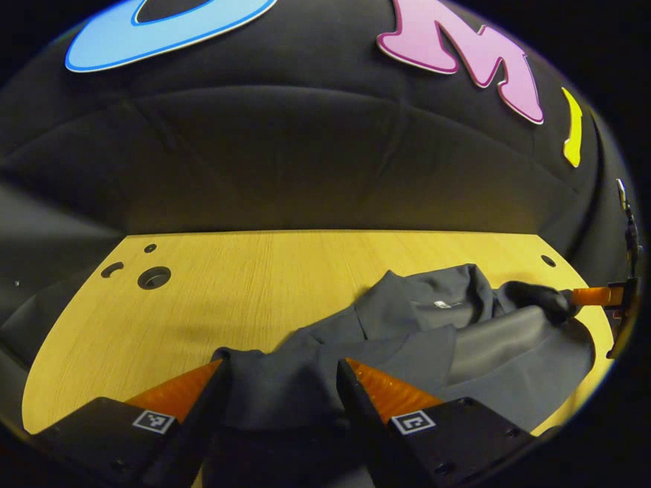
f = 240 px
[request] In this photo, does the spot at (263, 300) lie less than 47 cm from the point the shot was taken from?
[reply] Yes.
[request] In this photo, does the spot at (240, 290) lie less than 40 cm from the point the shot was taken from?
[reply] Yes.
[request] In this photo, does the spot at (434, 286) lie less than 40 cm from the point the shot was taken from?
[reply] Yes.
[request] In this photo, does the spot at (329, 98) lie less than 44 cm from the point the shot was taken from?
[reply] Yes.
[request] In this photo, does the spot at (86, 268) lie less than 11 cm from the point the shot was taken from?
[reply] No.
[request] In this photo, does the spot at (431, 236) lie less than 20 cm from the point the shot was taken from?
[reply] No.
